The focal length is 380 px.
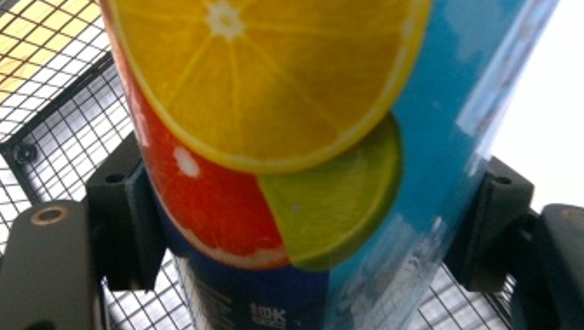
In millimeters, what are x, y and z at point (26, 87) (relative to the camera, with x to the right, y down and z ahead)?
(-160, -47, 215)

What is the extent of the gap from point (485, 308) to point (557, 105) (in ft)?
0.391

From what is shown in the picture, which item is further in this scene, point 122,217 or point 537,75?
point 537,75

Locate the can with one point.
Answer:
(291,160)

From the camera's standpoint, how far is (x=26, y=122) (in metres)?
0.237

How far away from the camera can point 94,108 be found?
0.235 metres

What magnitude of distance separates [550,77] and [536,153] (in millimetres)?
43

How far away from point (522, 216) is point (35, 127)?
0.271 meters

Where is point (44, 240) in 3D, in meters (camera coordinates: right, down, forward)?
(-0.044, 0.014, 0.065)

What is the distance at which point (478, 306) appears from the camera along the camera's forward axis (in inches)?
8.65

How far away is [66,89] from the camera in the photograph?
23.4 centimetres

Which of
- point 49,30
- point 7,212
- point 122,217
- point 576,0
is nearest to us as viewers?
point 122,217

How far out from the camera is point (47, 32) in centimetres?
19.0

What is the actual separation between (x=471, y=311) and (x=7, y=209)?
0.971 ft

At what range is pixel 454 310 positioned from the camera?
0.220 metres

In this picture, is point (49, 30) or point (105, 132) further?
point (105, 132)

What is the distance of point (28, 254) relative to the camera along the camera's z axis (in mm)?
62

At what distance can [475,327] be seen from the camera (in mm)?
220
